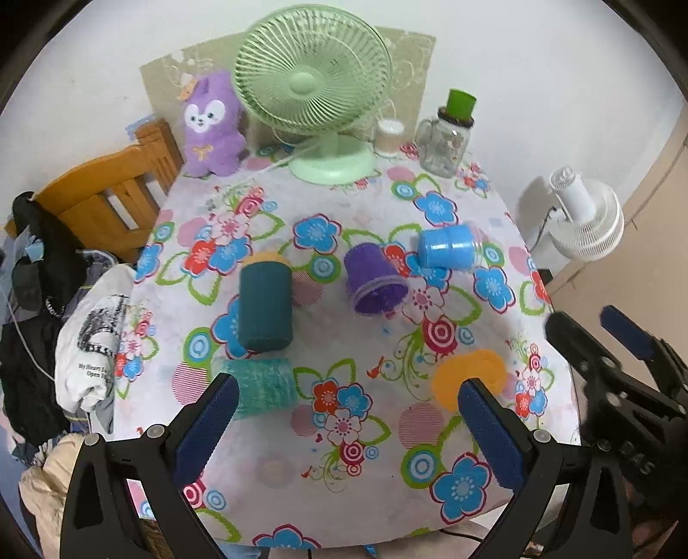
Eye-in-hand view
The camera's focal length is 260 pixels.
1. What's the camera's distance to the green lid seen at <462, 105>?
34.0 cm
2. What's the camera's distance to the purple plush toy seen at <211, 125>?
36.5 cm
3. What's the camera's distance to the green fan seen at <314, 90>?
25.2 cm
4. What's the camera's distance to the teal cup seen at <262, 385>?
23.8 cm
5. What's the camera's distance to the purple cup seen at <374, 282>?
27.9 cm
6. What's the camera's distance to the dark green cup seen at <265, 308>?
28.3 cm
